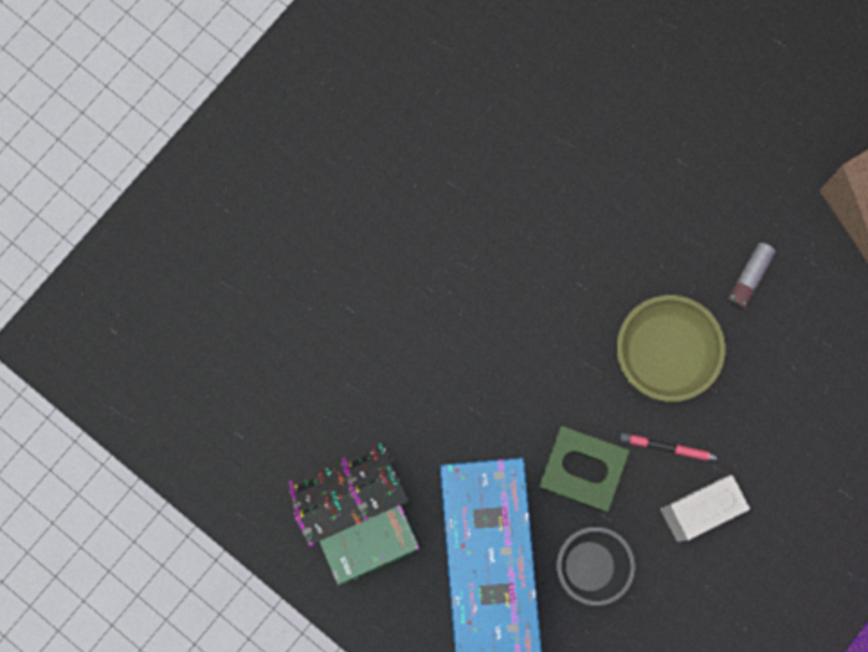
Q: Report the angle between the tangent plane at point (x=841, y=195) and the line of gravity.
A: About 0°
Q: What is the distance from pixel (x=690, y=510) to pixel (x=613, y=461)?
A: About 9 cm
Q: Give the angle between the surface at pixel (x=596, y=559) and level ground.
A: About 1°
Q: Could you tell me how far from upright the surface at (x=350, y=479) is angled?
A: About 32°
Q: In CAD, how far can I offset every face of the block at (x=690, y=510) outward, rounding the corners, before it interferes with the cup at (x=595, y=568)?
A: About 5 cm
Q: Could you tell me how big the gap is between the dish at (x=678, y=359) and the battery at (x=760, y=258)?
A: About 3 cm
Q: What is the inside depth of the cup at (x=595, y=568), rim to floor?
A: About 6 cm
